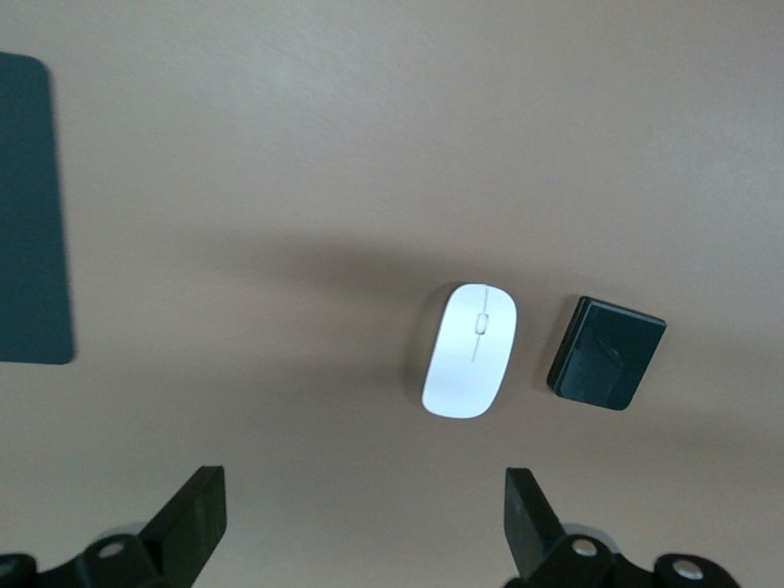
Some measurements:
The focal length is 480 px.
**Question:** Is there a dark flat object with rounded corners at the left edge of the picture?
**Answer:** Yes, a dark flat object with rounded corners is partly visible at the left edge.

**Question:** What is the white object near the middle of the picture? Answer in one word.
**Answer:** Mouse

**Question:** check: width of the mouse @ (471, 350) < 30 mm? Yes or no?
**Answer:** no

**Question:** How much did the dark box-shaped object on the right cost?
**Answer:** I can't tell its price from the photo.

